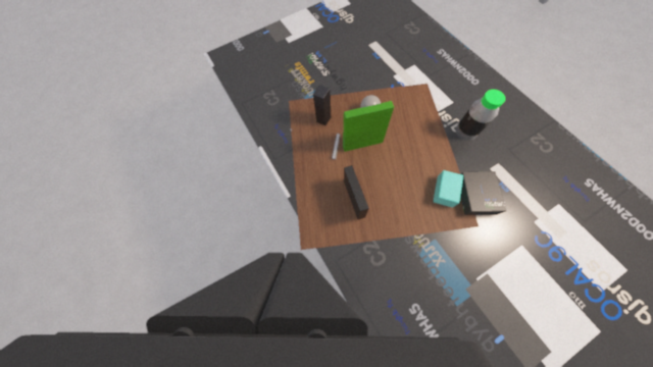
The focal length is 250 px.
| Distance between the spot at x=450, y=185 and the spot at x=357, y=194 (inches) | 7 |
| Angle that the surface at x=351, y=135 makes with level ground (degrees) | 90 |
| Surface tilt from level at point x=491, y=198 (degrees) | 0 |
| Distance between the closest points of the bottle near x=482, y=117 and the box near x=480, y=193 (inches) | 3 |
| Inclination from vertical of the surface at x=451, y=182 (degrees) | 90 |
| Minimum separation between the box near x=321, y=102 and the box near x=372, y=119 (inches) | 2 |
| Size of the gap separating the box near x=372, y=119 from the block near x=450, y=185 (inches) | 5 |
